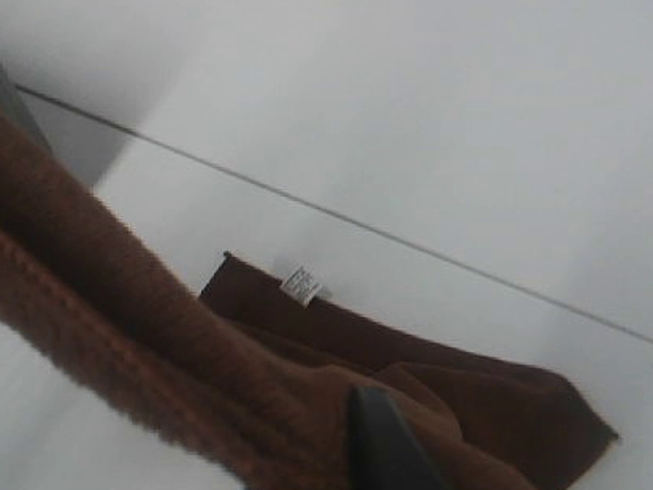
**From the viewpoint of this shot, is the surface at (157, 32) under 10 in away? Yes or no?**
no

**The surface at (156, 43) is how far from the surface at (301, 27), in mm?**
The distance is about 133 mm.

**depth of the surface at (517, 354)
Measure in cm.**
Its depth is about 55.6 cm.

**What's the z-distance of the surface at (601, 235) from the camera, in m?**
The surface at (601, 235) sits about 0.594 m away.

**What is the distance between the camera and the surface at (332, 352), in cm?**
The depth is 56.3 cm.

